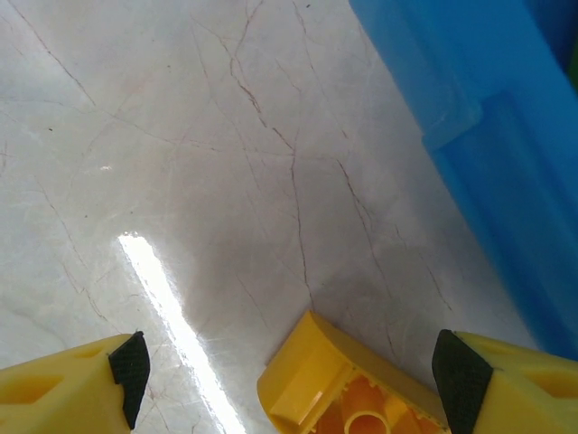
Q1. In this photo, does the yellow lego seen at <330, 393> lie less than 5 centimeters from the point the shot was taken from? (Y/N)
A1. N

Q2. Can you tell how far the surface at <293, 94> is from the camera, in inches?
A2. Approximately 4.6 inches

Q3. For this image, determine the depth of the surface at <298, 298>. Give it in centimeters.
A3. Approximately 12.2 centimeters

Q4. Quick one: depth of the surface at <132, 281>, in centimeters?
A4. Approximately 12.7 centimeters

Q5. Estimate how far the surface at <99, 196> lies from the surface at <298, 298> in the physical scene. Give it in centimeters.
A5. Approximately 7.9 centimeters

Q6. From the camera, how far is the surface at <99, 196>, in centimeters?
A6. Approximately 12.5 centimeters

